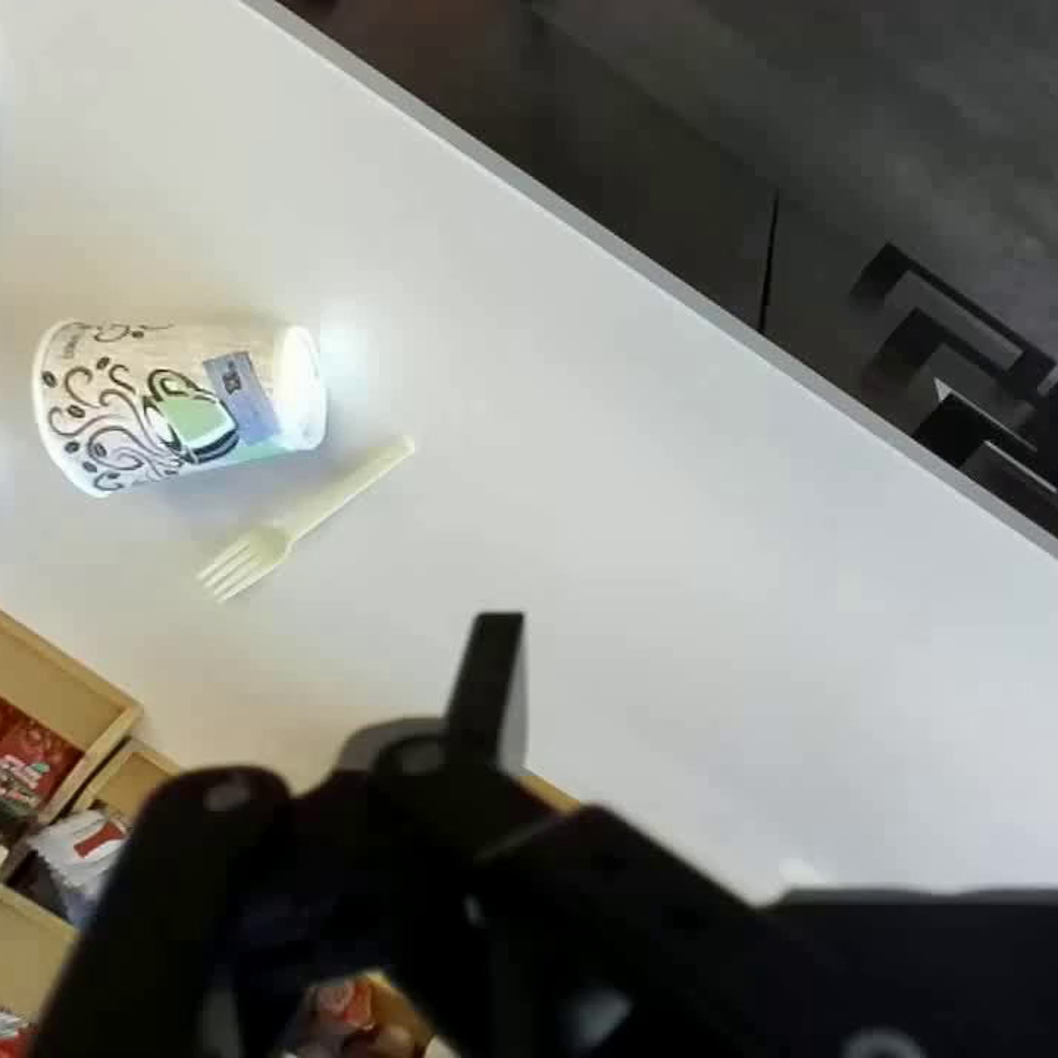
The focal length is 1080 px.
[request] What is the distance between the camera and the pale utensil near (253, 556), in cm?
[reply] The depth is 60.4 centimetres.
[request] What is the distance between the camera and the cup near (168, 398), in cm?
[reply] The depth is 50.1 centimetres.
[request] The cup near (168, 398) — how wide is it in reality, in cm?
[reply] I'd estimate 7.2 centimetres.
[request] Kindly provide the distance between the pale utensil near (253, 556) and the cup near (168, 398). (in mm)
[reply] Best guess: 128 millimetres.
